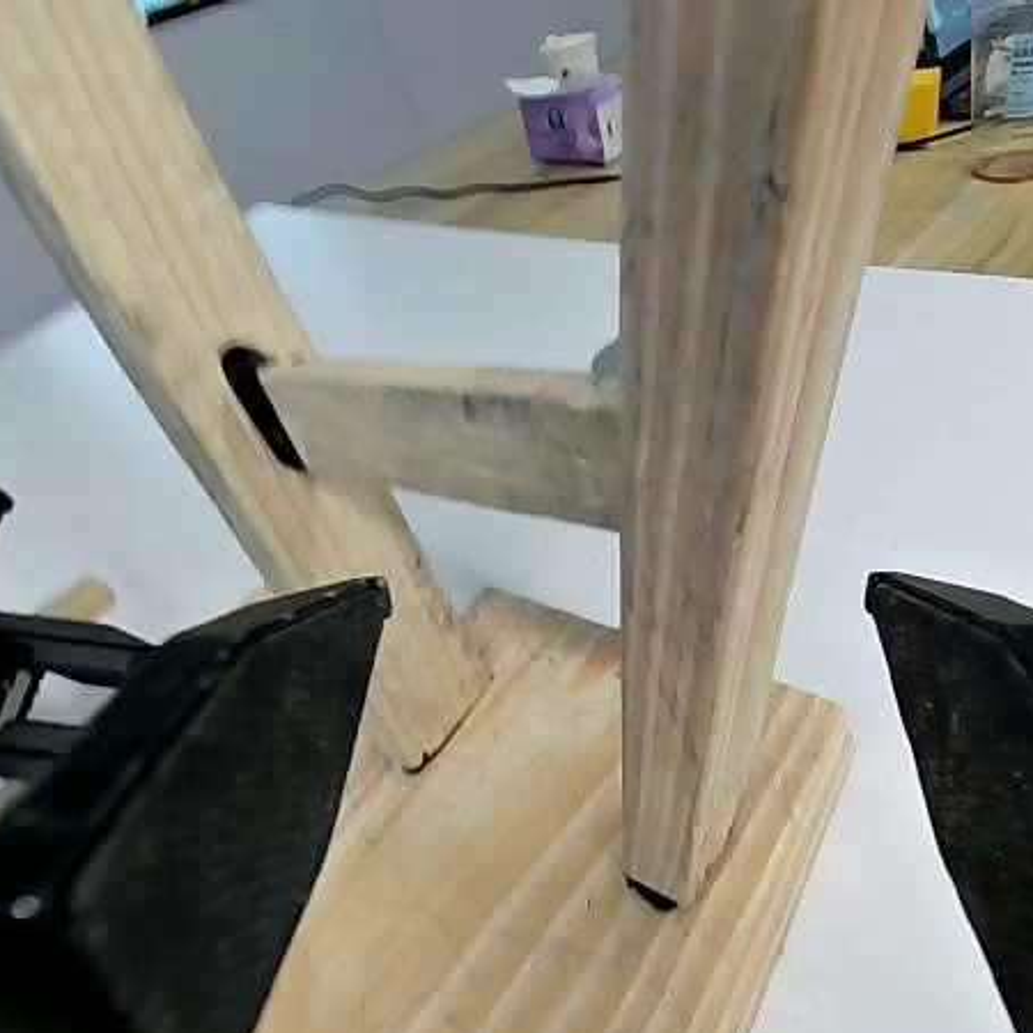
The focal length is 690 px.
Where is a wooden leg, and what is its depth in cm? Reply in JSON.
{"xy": [60, 81], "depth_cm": 11.3}
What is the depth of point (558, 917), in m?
0.173
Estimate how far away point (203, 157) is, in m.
0.133
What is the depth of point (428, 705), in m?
0.211
